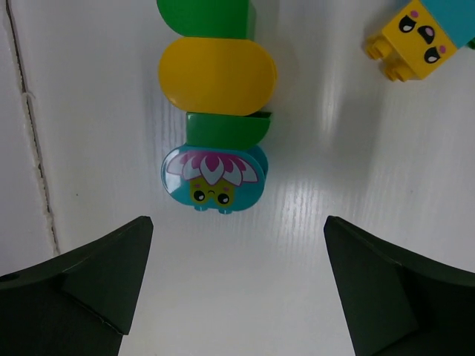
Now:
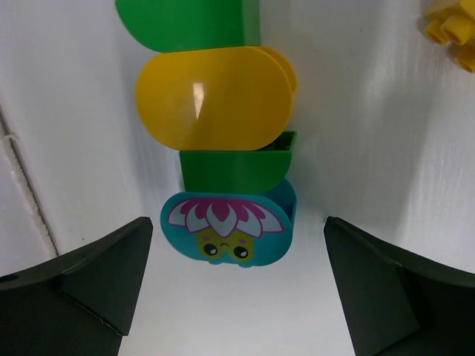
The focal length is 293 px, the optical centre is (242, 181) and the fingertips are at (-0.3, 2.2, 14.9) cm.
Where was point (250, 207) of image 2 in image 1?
[235, 160]
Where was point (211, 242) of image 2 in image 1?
[200, 189]
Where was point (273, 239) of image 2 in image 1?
[250, 188]
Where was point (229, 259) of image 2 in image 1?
[213, 205]
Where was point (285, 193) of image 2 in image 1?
[261, 158]
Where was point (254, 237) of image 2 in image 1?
[235, 186]
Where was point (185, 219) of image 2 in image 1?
[183, 169]
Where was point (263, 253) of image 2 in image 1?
[241, 199]
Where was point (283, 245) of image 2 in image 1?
[257, 193]
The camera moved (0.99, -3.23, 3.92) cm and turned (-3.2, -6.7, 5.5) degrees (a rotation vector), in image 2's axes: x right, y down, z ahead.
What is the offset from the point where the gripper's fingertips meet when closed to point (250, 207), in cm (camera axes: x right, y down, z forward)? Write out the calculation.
In image 1: (235, 160)
Lens distortion: small
Without the rotation = (235, 160) rotated by (3.2, 6.7, -5.5) degrees = (267, 142)
Shift in y = 142 − 207 = -65 px
Pixels from centre = 142 − 181 = -39 px
Depth = (focal length × move down − pixels from centre × move ahead) / shift = (293 × (-3.23) − (-39) × 3.92) / (-65) = (-946.39 − (-152.88)) / (-65) = -793.51 / (-65) = 12.2 cm
Right of the camera = (x − centre x) × depth / focal length = (250 − 242) × 12.2 / 293 = 0.3 cm
Down from the camera = (y − centre y) × depth / focal length = (207 − 181) × 12.2 / 293 = 1.1 cm
Offset = (right, down, depth) − fingertips = (0.3, 1.1, 12.2) − (-0.3, 2.2, 14.9) = (0.6, -1.1, -2.7) cm
Is that point where the fingertips would close? no
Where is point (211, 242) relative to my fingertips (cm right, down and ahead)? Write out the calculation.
In image 1: (200, 189)
Lens distortion: small
Without the rotation = (200, 189) rotated by (3.2, 6.7, -5.5) degrees = (235, 175)
Shift in y = 175 − 242 = -67 px
Pixels from centre = 175 − 181 = -6 px
Depth = (focal length × move down − pixels from centre × move ahead) / shift = (293 × (-3.23) − (-6) × 3.92) / (-67) = (-946.39 − (-23.52)) / (-67) = -922.87 / (-67) = 13.8 cm
Right of the camera = (x − centre x) × depth / focal length = (211 − 242) × 13.8 / 293 = -1.5 cm
Down from the camera = (y − centre y) × depth / focal length = (242 − 181) × 13.8 / 293 = 2.9 cm
Offset = (right, down, depth) − fingertips = (-1.5, 2.9, 13.8) − (-0.3, 2.2, 14.9) = (-1.2, 0.7, -1.1) cm
Is that point where the fingertips would close? yes
